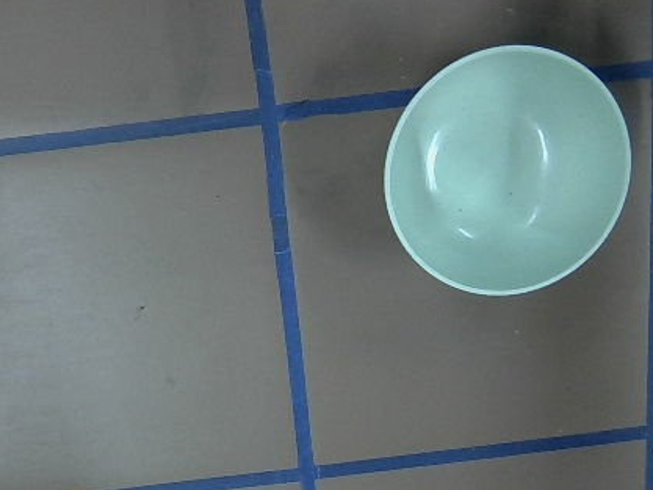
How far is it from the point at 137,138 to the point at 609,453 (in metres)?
0.38

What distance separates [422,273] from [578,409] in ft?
0.47

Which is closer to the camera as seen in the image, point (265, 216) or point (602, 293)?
point (265, 216)

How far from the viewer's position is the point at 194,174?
441mm

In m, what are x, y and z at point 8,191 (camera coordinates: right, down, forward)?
(-0.192, -0.032, 0.431)

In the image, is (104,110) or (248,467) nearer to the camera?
(104,110)

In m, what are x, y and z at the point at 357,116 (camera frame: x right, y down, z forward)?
(0.019, -0.077, 0.446)

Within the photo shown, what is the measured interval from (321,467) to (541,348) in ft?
0.54

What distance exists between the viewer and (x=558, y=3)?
1.460ft

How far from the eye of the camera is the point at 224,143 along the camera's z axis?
17.31 inches

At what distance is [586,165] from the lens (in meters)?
0.43

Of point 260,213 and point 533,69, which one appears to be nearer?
point 533,69

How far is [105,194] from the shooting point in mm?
438

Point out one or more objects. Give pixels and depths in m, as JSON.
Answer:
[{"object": "green bowl", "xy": [508, 168], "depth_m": 0.456}]

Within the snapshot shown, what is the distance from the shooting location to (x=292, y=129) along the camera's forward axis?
1.452 feet

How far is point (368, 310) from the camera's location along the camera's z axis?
0.47 metres

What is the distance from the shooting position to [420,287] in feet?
1.54

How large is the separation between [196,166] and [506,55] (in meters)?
0.19
